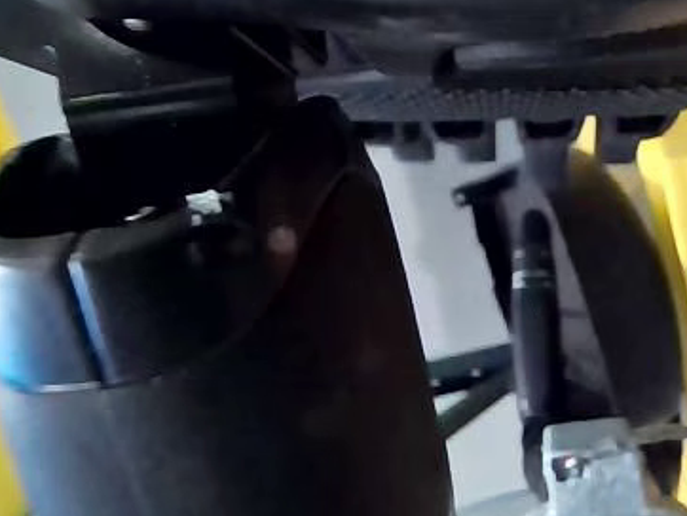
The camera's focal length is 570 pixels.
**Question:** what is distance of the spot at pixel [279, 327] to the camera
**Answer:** 6.0 cm.

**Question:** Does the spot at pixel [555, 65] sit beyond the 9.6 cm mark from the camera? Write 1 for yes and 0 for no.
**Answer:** 0

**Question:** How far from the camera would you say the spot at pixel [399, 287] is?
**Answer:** 7.7 cm.

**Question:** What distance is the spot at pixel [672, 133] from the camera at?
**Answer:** 16.9 cm.

